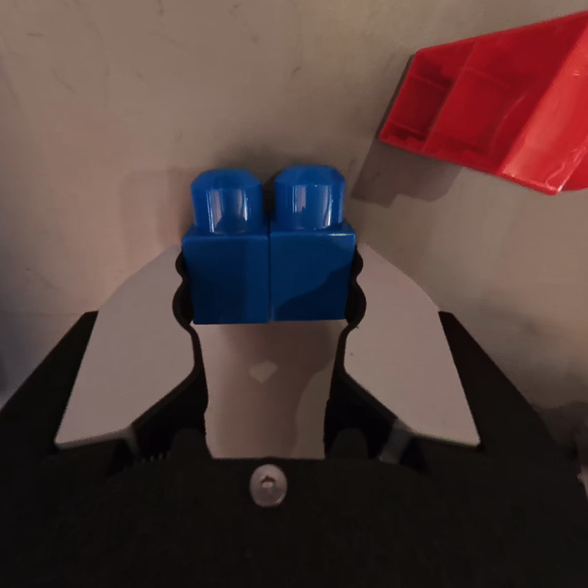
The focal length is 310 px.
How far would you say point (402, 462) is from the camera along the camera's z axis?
0.069m

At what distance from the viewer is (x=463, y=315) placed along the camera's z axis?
0.174 meters

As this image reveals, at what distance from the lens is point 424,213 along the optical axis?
0.467 ft

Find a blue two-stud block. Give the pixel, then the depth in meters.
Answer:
[269, 279], 0.117 meters

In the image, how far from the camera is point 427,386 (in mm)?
73

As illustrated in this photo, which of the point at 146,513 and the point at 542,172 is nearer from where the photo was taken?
the point at 146,513

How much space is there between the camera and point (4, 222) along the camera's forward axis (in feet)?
0.421

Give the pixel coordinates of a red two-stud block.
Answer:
[512, 114]

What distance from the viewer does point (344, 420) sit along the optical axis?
7.8 centimetres

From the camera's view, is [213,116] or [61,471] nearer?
[61,471]

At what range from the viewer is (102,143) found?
0.116 m

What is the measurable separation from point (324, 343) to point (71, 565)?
0.143 metres

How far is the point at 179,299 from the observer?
0.093m

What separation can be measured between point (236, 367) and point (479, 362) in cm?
13.2

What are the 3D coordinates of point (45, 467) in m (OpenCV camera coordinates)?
(-0.044, 0.030, 0.054)

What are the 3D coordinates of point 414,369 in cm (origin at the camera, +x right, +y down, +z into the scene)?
(2.8, 1.7, 7.6)

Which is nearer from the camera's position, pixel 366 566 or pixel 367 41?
pixel 366 566

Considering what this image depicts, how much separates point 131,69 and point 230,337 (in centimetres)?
12.7
